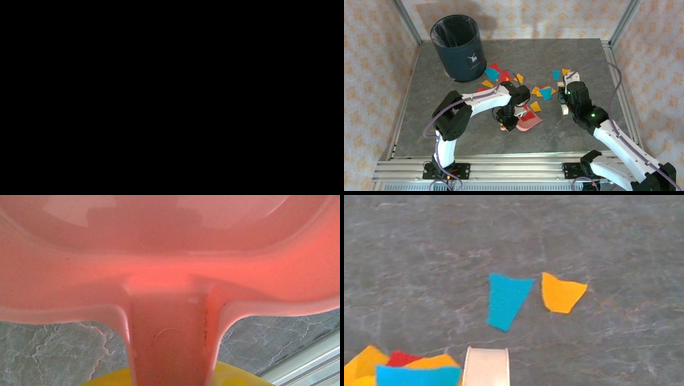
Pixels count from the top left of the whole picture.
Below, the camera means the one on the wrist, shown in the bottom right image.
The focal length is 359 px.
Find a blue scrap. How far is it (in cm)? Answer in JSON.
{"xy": [508, 298], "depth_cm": 36.9}
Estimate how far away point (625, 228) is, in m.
0.446
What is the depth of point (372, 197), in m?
0.443
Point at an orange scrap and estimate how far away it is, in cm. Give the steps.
Position in the image: (562, 292)
Edges: (541, 289), (578, 300)
Apparent span = sqrt((578 - 541)^2 + (300 - 289)^2) = 39 px
True span: about 4.0 cm
Distance = focal length * true span / apparent span = 359 * 4.0 / 39 = 36.8 cm
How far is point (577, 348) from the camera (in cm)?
34.3
